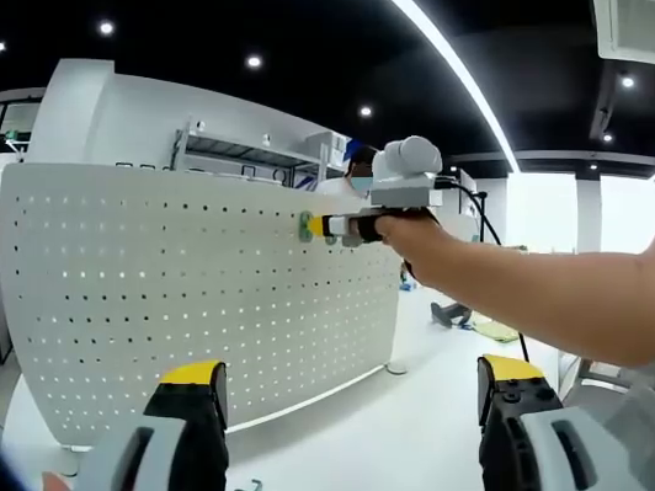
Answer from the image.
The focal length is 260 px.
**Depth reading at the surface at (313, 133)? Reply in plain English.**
Depth: 346 cm.

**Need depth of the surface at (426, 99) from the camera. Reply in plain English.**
I'd say 295 cm.

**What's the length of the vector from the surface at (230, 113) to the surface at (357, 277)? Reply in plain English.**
They're about 289 cm apart.

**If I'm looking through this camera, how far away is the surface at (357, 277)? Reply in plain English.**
Somewhere near 47 cm.

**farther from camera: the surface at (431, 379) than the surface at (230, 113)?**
no

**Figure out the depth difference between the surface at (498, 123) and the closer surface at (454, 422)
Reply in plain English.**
My estimate is 223 cm.

